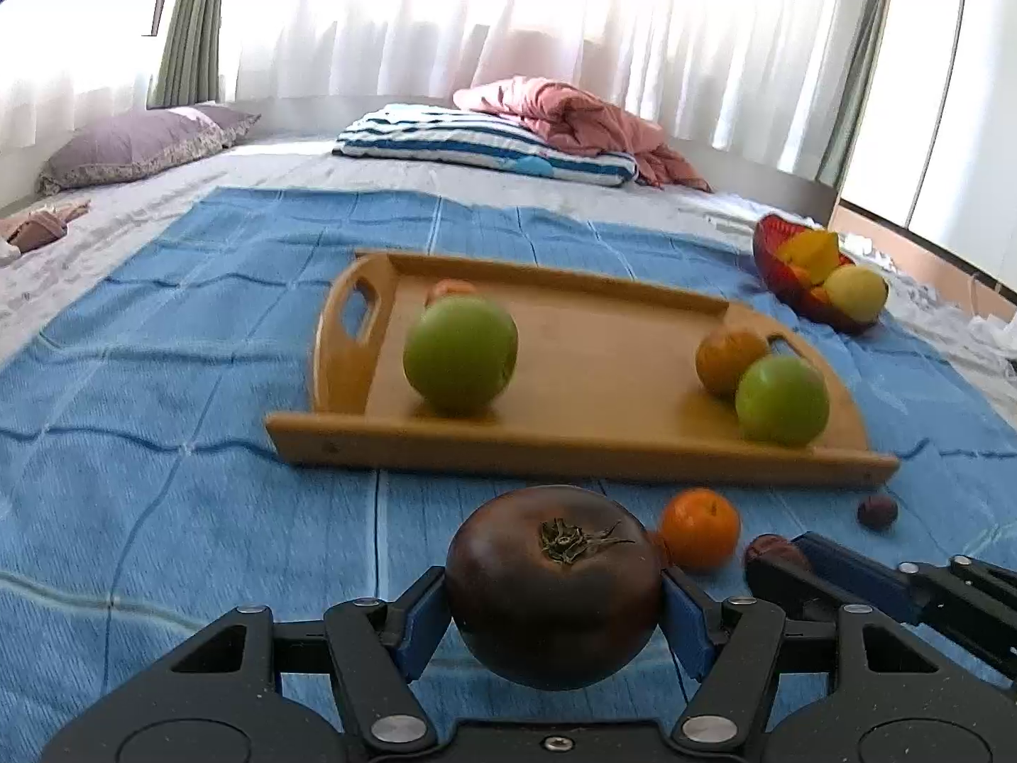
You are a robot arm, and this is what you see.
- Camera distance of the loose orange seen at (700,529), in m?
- 0.22 m
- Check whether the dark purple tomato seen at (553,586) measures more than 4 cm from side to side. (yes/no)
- Yes
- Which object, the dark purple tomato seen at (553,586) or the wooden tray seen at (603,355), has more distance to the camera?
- The wooden tray
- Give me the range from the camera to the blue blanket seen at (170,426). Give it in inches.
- 9 in
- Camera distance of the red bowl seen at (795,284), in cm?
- 59 cm
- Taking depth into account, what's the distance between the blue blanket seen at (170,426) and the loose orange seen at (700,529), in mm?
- 272 mm
